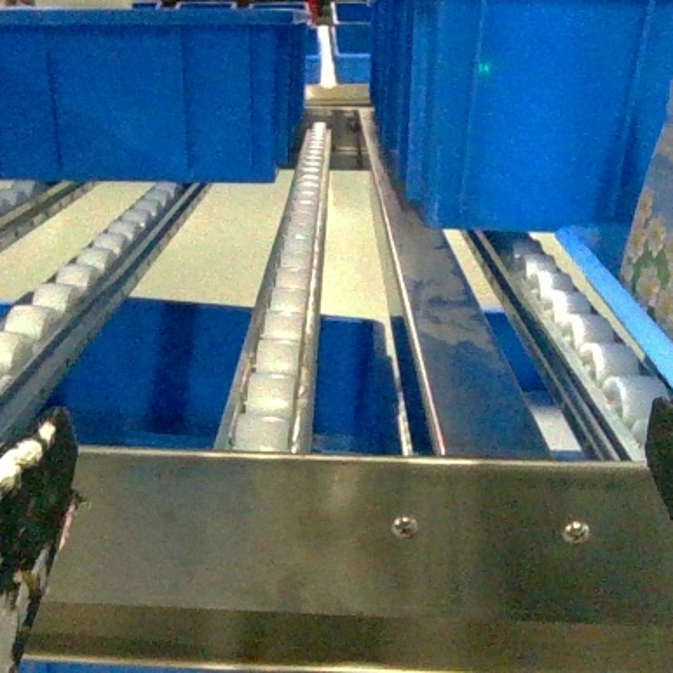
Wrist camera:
You point straight at the conveyor @ x=509, y=543 after moving 5.8 centimetres right and 12.4 centimetres down.
The remaining forward travel before the fingers are even with the conveyor @ x=509, y=543 is 7.7 centimetres.
